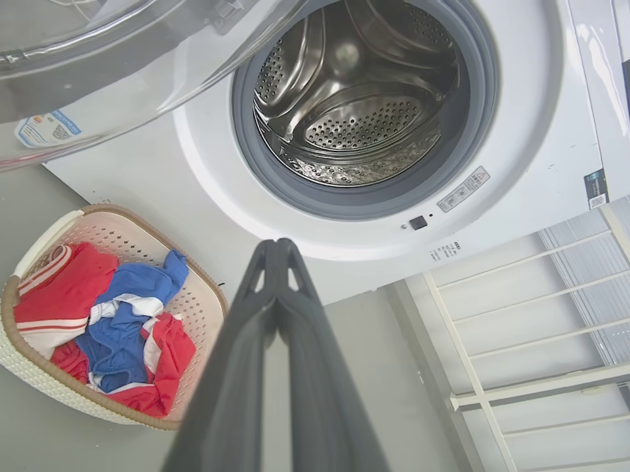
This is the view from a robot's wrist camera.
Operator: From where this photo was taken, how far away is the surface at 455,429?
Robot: ~189.3 centimetres
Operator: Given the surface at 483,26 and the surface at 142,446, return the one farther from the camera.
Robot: The surface at 142,446
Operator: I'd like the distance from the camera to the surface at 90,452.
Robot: ~43.5 centimetres
